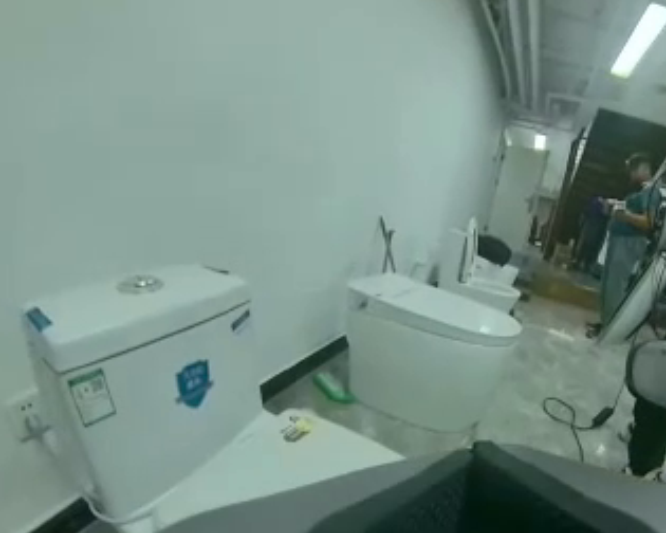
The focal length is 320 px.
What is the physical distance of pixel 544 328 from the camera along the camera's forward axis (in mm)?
2181

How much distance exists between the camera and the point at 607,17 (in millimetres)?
1627

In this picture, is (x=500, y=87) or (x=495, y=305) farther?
(x=500, y=87)

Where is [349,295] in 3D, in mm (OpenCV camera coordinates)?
(59, 104, 1201)

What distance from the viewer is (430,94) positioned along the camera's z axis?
1847 millimetres

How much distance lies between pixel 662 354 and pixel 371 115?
154.2 centimetres

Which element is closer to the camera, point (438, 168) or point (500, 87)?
point (438, 168)

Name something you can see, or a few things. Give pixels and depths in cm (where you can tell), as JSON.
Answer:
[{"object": "lid", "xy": [286, 466], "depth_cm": 45.6}, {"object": "tank", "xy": [138, 381]}]

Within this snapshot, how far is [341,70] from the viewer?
1195 millimetres

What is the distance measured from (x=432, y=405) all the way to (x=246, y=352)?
78.3cm

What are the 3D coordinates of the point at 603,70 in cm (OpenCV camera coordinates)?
(251.8, -217.5, 223.7)

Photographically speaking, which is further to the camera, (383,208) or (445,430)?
(383,208)

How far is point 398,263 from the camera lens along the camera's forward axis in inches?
82.49

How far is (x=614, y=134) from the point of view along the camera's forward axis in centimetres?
304.2

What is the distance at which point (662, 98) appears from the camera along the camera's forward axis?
2.078 m

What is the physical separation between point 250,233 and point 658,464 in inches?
63.17

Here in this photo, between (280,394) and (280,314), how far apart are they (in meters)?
0.346

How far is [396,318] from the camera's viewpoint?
1089 millimetres
